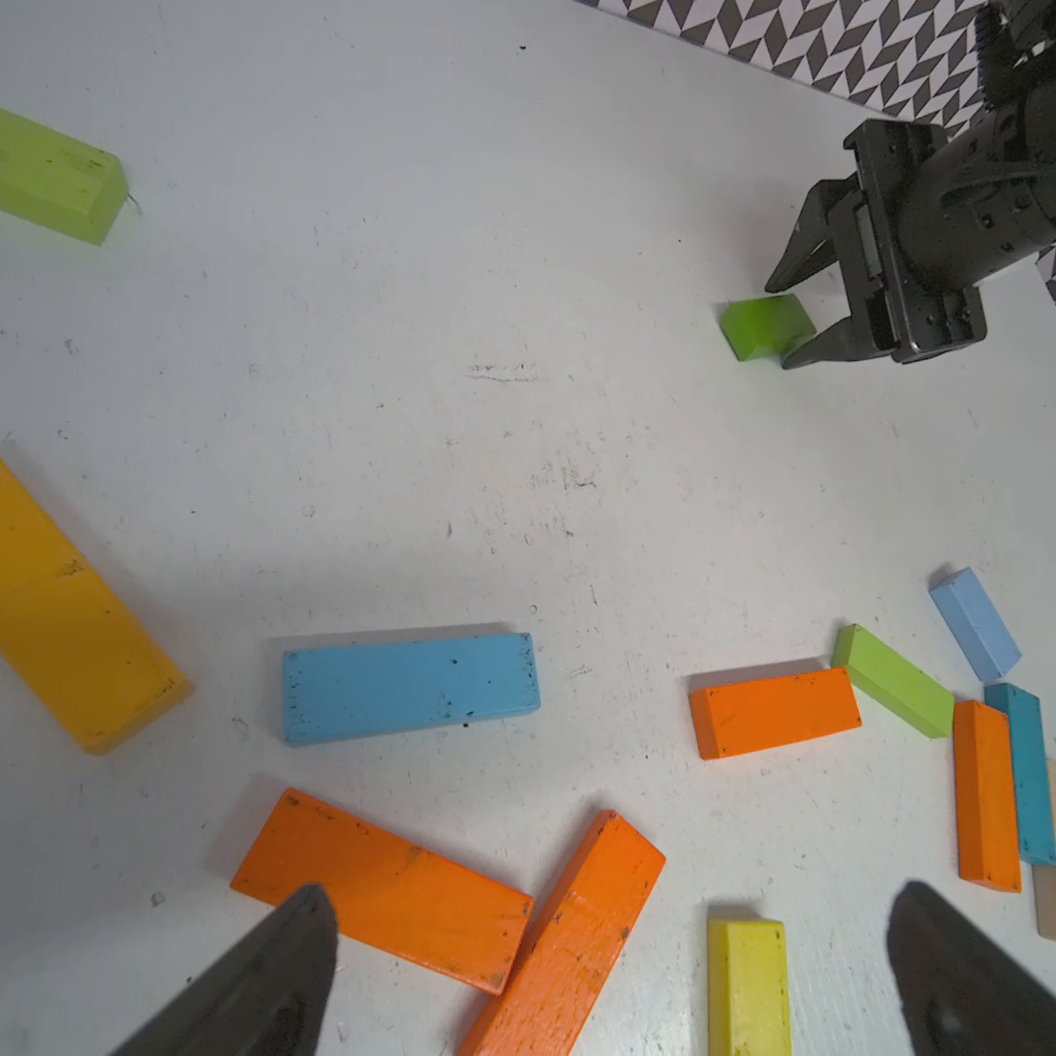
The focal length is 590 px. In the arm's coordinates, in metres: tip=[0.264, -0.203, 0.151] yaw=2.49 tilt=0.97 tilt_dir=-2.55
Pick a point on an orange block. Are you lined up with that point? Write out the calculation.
Orange block: pixel (415, 904)
Going straight down, the gripper lands at: (435, 875)
Offset right in the image ≈ -0.005 m
Offset up in the image ≈ -0.008 m
Image right, in the arm's axes = (cos(yaw), sin(yaw)) = (cos(2.49), sin(2.49)) = (-0.795, 0.606)
Image up, in the arm's axes = (-sin(yaw), cos(yaw)) = (-0.606, -0.795)
Move = offset right × image right + offset up × image up = -0.005 × (-0.795, 0.606) + (-0.008) × (-0.606, -0.795) = (0.009, 0.003) m
Goal = tip + move = (0.264, -0.203) + (0.009, 0.003) = (0.273, -0.200) m
Length of the move = √(0.009² + 0.003²) = 0.009 m
Lined up (within 0.02 m)? 0.009 < 0.02, so yes
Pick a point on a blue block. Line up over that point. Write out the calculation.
Blue block: pixel (356, 691)
Going straight down, the gripper lands at: (435, 875)
Offset right in the image ≈ -0.032 m
Offset up in the image ≈ 0.054 m
Image right, in the arm's axes = (cos(yaw), sin(yaw)) = (cos(2.49), sin(2.49)) = (-0.795, 0.606)
Image up, in the arm's axes = (-sin(yaw), cos(yaw)) = (-0.606, -0.795)
Move = offset right × image right + offset up × image up = -0.032 × (-0.795, 0.606) + 0.054 × (-0.606, -0.795) = (-0.007, -0.062) m
Goal = tip + move = (0.264, -0.203) + (-0.007, -0.062) = (0.257, -0.265) m
Length of the move = √((-0.007)² + (-0.062)²) = 0.062 m
Lined up before the move (within 0.02 m)? 0.062 ≥ 0.02, so no
